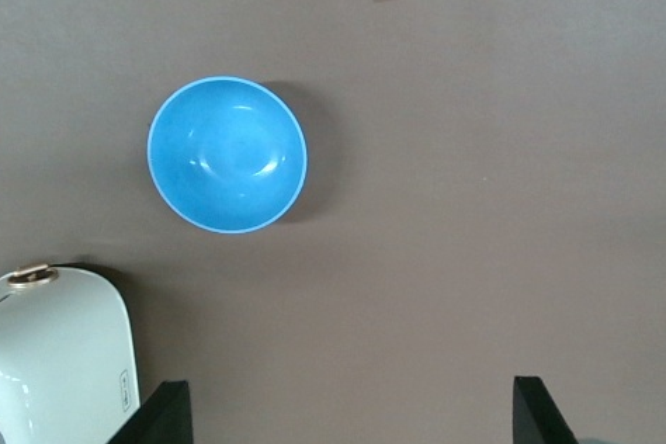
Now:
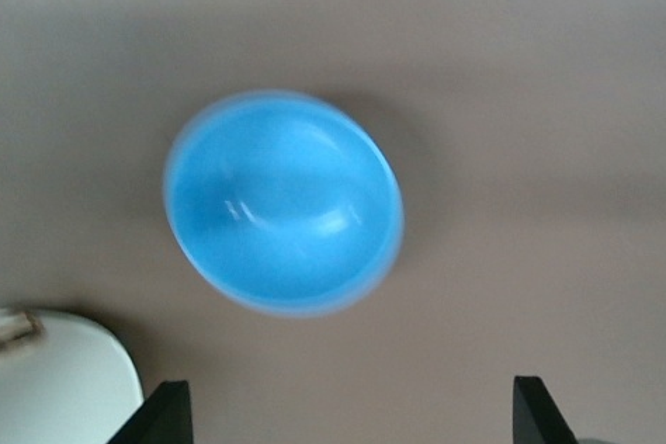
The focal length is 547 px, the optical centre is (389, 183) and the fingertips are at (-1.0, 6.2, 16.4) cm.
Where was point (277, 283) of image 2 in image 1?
[231, 219]
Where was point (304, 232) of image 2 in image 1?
[247, 180]
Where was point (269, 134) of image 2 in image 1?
[217, 108]
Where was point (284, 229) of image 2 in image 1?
[233, 179]
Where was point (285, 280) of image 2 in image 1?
[237, 216]
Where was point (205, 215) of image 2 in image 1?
[177, 171]
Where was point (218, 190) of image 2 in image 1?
[184, 153]
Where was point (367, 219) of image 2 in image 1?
[289, 169]
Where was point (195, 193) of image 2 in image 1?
[168, 155]
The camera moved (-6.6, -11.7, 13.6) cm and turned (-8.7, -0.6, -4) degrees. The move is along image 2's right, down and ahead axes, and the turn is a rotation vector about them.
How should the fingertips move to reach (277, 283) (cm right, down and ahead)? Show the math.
Same point in image 1: (231, 219)
Lens distortion: small
Without the rotation = (231, 219) rotated by (8.7, 0.6, 4) degrees = (237, 125)
Parallax in y = 125 - 283 = -158 px
Pixels from centre = 125 - 183 = -58 px
Depth = (focal length * move down - pixels from centre * move ahead) / parallax = (547 * (-11.7) - (-58) * 13.6) / (-158) = (-6399.9 - (-788.8)) / (-158) = -5611.1 / (-158) = 35.5 cm
Right of the camera = (x - centre x) * depth / focal length = (277 - 389) * 35.5 / 547 = -7.3 cm
Down from the camera = (y - centre y) * depth / focal length = (283 - 183) * 35.5 / 547 = 6.5 cm
From the fingertips = (right, down, depth) - fingertips = (-7.3, 6.5, 35.5) - (-1.0, 6.2, 16.4) = (-6.3, 0.3, 19.1) cm
Would closing now pinch that exact spot? no
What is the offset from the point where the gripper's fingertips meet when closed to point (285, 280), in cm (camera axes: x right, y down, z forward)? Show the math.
Same point in image 1: (237, 216)
Lens distortion: small
Without the rotation = (237, 216) rotated by (8.7, 0.6, 4) degrees = (244, 122)
Parallax in y = 122 - 280 = -158 px
Pixels from centre = 122 - 183 = -61 px
Depth = (focal length * move down - pixels from centre * move ahead) / parallax = (547 * (-11.7) - (-61) * 13.6) / (-158) = (-6399.9 - (-829.6)) / (-158) = -5570.3 / (-158) = 35.3 cm
Right of the camera = (x - centre x) * depth / focal length = (285 - 389) * 35.3 / 547 = -6.7 cm
Down from the camera = (y - centre y) * depth / focal length = (280 - 183) * 35.3 / 547 = 6.3 cm
From the fingertips = (right, down, depth) - fingertips = (-6.7, 6.3, 35.3) - (-1.0, 6.2, 16.4) = (-5.7, 0.1, 18.9) cm
Would closing now pinch that exact spot? no
